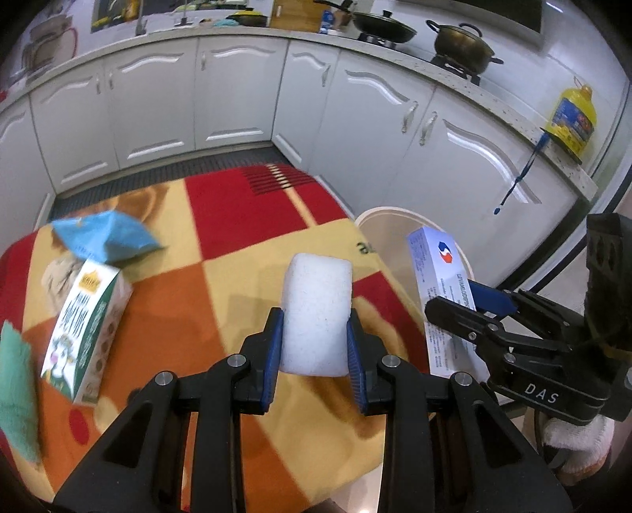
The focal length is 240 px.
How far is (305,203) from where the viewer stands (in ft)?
1.02

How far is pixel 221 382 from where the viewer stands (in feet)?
0.22

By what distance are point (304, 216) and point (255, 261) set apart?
0.301ft

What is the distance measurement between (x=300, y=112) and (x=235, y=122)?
15.73 inches

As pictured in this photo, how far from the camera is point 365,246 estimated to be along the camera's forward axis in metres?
0.29

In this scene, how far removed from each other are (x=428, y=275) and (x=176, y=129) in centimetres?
134.3

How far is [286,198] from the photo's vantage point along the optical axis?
31.0 centimetres

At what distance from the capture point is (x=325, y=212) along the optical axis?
308 mm

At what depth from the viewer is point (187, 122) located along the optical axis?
99.9cm

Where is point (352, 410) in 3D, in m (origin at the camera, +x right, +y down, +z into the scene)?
(0.033, 0.124, 0.169)

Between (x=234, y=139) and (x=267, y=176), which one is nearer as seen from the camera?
(x=267, y=176)

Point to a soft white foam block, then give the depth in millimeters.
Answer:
(317, 312), 107 millimeters

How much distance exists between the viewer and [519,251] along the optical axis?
1.382 ft

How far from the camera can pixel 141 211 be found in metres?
0.24

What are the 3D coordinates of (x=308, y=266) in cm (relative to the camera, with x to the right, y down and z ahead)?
(-0.2, 0.4, 11.4)

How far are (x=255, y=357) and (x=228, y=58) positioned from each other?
4.289 feet

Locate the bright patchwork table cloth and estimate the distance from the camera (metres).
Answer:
(245, 205), 0.286 metres

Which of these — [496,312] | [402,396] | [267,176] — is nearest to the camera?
[402,396]
